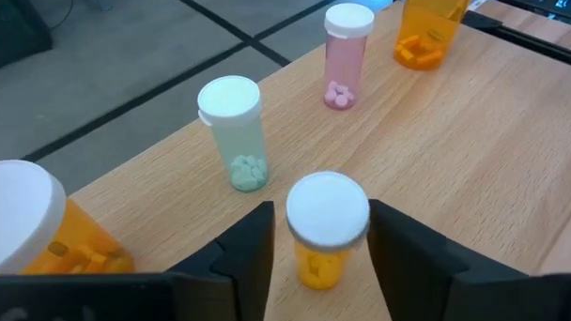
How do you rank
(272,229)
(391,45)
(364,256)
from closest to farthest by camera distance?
(272,229)
(364,256)
(391,45)

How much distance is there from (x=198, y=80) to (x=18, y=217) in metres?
1.707

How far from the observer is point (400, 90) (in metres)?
0.217

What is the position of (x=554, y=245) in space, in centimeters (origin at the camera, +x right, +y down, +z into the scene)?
(13.1, 4.1, 14.4)

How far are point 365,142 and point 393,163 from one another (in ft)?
0.074

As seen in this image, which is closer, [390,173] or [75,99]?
[390,173]

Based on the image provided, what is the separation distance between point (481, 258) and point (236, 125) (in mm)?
97

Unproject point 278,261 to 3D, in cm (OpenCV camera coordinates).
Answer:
(-0.3, 4.9, 14.7)

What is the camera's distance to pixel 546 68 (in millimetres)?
221

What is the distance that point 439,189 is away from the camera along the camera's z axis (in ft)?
0.545

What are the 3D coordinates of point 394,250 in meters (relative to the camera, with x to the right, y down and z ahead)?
(0.029, 0.024, 0.080)

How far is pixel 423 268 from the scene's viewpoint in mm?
66

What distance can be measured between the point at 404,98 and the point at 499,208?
0.093m

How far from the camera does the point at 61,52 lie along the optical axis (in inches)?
75.40

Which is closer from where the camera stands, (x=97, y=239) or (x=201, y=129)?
(x=97, y=239)

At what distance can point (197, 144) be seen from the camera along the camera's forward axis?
195 mm

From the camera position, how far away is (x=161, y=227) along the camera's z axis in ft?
0.527

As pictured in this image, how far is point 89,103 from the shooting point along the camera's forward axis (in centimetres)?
160.1

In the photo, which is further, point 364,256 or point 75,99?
point 75,99

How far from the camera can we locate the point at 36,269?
0.308ft

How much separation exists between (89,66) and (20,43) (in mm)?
435

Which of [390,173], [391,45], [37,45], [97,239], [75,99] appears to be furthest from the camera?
[37,45]

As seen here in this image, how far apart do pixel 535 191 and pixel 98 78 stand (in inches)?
80.37
